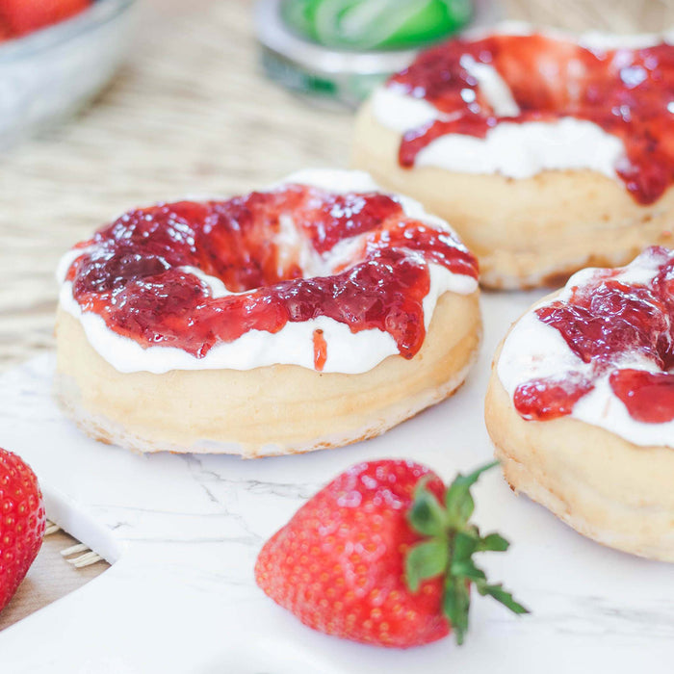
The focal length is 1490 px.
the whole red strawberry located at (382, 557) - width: 3 centimetres
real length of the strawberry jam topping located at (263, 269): 9 centimetres
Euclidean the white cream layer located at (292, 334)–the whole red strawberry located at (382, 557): 6 centimetres
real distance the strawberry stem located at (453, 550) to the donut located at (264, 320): 7 centimetres
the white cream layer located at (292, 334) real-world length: 8 centimetres
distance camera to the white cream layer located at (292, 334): 29 centimetres
